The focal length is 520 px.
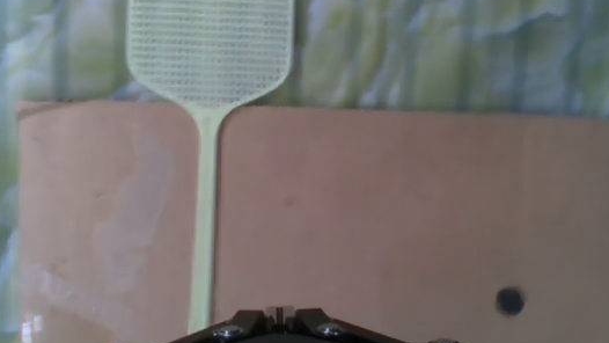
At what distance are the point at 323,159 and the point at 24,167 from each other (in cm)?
20.1

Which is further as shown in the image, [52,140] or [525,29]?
[525,29]

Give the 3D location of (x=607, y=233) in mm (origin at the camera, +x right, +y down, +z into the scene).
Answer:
(219, 45, 387)

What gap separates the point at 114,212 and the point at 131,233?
18 millimetres

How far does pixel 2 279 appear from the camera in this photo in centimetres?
35.6

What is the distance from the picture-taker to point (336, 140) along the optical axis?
364 millimetres

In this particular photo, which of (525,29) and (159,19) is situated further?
(525,29)

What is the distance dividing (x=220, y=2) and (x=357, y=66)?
0.102 meters

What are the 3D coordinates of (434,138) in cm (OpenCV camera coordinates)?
(9.1, -2.3, 37.1)

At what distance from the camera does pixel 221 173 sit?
359 mm

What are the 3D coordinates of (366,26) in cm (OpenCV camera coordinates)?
(4.3, -10.0, 36.2)

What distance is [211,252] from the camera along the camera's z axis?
0.361m

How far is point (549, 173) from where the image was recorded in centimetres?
38.0

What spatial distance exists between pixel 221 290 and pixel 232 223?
1.91 inches

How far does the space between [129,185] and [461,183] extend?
23.2 centimetres

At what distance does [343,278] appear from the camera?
1.227 feet

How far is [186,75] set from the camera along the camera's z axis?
1.151 ft

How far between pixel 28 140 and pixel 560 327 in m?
0.399

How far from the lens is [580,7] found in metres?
0.374

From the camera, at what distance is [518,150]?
376 millimetres
